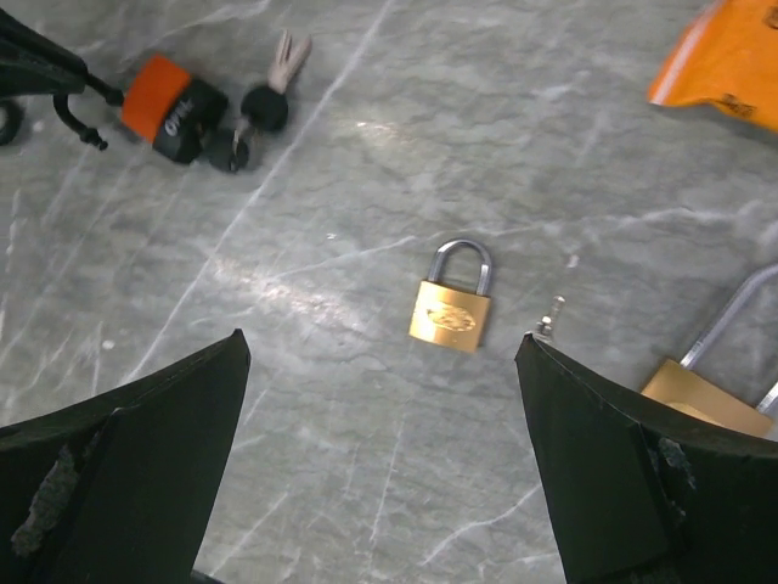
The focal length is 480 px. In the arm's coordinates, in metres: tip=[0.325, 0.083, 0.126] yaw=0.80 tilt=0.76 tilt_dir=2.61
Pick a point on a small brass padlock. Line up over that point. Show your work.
Small brass padlock: pixel (452, 308)
Where the gripper would land: (433, 298)
Offset right in the picture ≈ 0.011 m
Offset up in the picture ≈ -0.005 m
Picture right, in the arm's axes = (cos(yaw), sin(yaw)) = (cos(0.80), sin(0.80)) = (0.697, 0.717)
Picture up, in the arm's axes = (-sin(yaw), cos(yaw)) = (-0.717, 0.697)
Move = offset right × picture right + offset up × picture up = 0.011 × (0.697, 0.717) + (-0.005) × (-0.717, 0.697) = (0.011, 0.004) m
Target = tip + move = (0.325, 0.083) + (0.011, 0.004) = (0.336, 0.087) m
Distance to move = √(0.011² + 0.004²) = 0.012 m
Lined up to begin with (within 0.02 m)? 0.012 < 0.02, so yes
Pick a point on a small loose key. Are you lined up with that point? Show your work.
Small loose key: pixel (550, 319)
Where the gripper would land: (433, 298)
Offset right in the picture ≈ 0.061 m
Offset up in the picture ≈ -0.011 m
Picture right, in the arm's axes = (cos(yaw), sin(yaw)) = (cos(0.80), sin(0.80)) = (0.697, 0.717)
Picture up, in the arm's axes = (-sin(yaw), cos(yaw)) = (-0.717, 0.697)
Move = offset right × picture right + offset up × picture up = 0.061 × (0.697, 0.717) + (-0.011) × (-0.717, 0.697) = (0.050, 0.036) m
Target = tip + move = (0.325, 0.083) + (0.050, 0.036) = (0.375, 0.119) m
Distance to move = √(0.050² + 0.036²) = 0.062 m
Lined up (within 0.02 m)? 0.062 ≥ 0.02, so no
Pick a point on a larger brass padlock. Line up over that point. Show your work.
Larger brass padlock: pixel (705, 392)
Where the gripper would land: (433, 298)
Offset right in the picture ≈ 0.133 m
Offset up in the picture ≈ -0.041 m
Picture right, in the arm's axes = (cos(yaw), sin(yaw)) = (cos(0.80), sin(0.80)) = (0.697, 0.717)
Picture up, in the arm's axes = (-sin(yaw), cos(yaw)) = (-0.717, 0.697)
Move = offset right × picture right + offset up × picture up = 0.133 × (0.697, 0.717) + (-0.041) × (-0.717, 0.697) = (0.122, 0.067) m
Target = tip + move = (0.325, 0.083) + (0.122, 0.067) = (0.447, 0.150) m
Distance to move = √(0.122² + 0.067²) = 0.139 m
Lined up to begin with (within 0.02 m)? 0.139 ≥ 0.02, so no
